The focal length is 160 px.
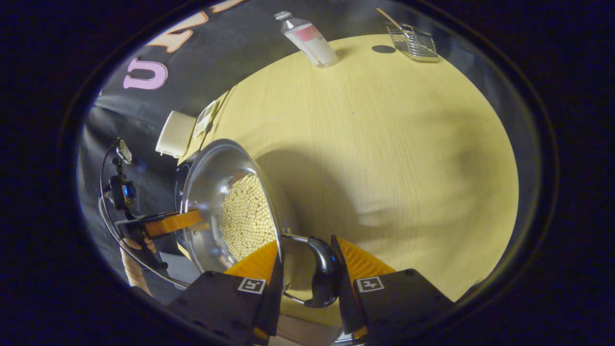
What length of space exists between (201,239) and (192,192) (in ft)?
0.37

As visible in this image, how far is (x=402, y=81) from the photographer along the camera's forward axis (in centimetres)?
16.9

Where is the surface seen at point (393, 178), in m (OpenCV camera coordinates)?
(0.101, 0.002, 0.164)

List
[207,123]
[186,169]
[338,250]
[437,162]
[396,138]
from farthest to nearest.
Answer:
1. [207,123]
2. [186,169]
3. [396,138]
4. [437,162]
5. [338,250]

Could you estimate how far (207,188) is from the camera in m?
0.26

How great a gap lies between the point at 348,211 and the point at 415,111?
0.603 ft

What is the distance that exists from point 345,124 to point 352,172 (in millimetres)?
82

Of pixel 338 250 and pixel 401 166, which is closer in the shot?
pixel 338 250

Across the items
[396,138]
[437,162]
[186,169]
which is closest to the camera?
[437,162]

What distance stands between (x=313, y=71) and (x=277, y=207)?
0.33 m

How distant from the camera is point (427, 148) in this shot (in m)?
0.15

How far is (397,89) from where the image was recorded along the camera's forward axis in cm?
17.3

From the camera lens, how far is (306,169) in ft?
0.74

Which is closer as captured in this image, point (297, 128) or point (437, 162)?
point (437, 162)

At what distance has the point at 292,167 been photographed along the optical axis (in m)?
0.24

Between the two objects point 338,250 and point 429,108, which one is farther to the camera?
point 429,108

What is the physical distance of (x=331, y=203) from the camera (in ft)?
0.65

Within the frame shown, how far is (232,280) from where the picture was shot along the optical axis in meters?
0.06

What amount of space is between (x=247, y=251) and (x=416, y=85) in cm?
42.2

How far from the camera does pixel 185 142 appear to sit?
543 mm

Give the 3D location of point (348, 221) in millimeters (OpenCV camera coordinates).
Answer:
(50, 64, 182)

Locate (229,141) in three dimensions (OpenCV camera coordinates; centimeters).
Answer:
(-10.1, -5.1, 17.3)

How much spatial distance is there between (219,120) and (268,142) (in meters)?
0.30
